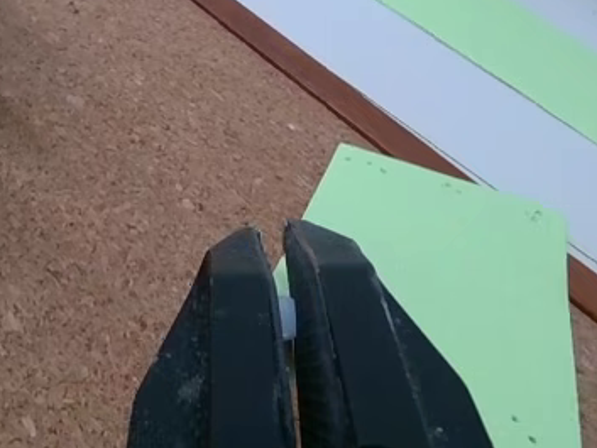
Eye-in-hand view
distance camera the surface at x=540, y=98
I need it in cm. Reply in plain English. Approximately 33.6 cm.
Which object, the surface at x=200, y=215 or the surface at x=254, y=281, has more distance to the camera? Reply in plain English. Looks like the surface at x=200, y=215.
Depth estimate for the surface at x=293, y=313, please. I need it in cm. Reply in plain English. Its depth is about 8.4 cm.
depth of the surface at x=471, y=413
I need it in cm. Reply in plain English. Its depth is about 6.8 cm.
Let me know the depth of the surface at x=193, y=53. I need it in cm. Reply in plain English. It's 24.4 cm away.
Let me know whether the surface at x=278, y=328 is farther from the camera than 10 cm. No.
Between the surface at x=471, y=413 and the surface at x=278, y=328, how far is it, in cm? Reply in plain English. Roughly 2.1 cm in a straight line.
